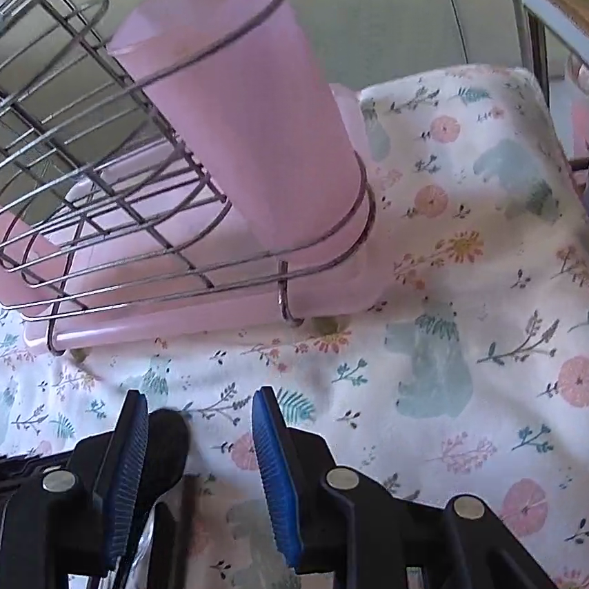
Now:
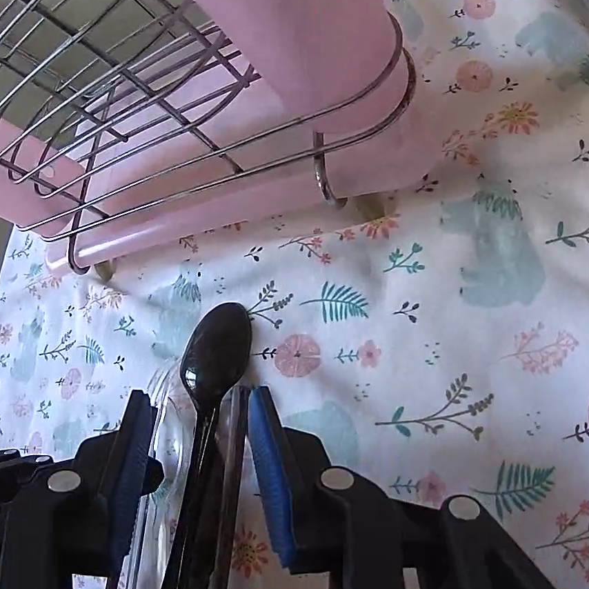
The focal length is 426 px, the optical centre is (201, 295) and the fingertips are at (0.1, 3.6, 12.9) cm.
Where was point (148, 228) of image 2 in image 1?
[124, 325]
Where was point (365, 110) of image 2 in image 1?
[327, 247]
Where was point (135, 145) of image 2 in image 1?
[121, 258]
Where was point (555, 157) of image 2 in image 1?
[495, 284]
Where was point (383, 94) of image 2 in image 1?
[343, 235]
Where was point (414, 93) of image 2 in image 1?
[372, 228]
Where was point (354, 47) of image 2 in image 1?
[321, 195]
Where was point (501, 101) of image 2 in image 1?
[452, 229]
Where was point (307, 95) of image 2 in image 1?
[278, 235]
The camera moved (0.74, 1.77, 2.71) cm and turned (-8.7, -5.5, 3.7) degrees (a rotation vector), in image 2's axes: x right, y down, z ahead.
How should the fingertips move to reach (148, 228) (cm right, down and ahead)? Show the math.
In image 1: (124, 325)
Lens distortion: small
Corrected for the turn = (124, 325) rotated by (8.7, 5.5, -3.7) degrees = (166, 264)
Parallax in y = 264 − 228 = 36 px
Pixels from centre = 264 − 295 = -31 px
Depth = (focal length × move down − pixels from centre × move ahead) ÷ parallax = (426 × 1.77 − (-31) × 2.71) ÷ 36 = (754.02 − (-84.01)) ÷ 36 = 838.03 ÷ 36 = 23.3 cm
Right of the camera = (x − centre x) × depth ÷ focal length = (148 − 201) × 23.3 ÷ 426 = -2.9 cm
Down from the camera = (y − centre y) × depth ÷ focal length = (228 − 295) × 23.3 ÷ 426 = -3.7 cm
Offset = (right, down, depth) − fingertips = (-2.9, -3.7, 23.3) − (0.1, 3.6, 12.9) = (-3.0, -7.3, 10.4) cm
Between the fingers? no
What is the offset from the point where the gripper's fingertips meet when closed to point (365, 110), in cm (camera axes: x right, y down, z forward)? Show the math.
In image 1: (327, 247)
Lens distortion: too large to triangulate
Depth by eye ≈ 14.0 cm
Right of the camera ≈ 6.2 cm
Down from the camera ≈ -6.9 cm
Offset = (right, down, depth) − fingertips = (6.2, -6.9, 14.0) − (0.1, 3.6, 12.9) = (6.1, -10.5, 1.1) cm
Between the fingers? no
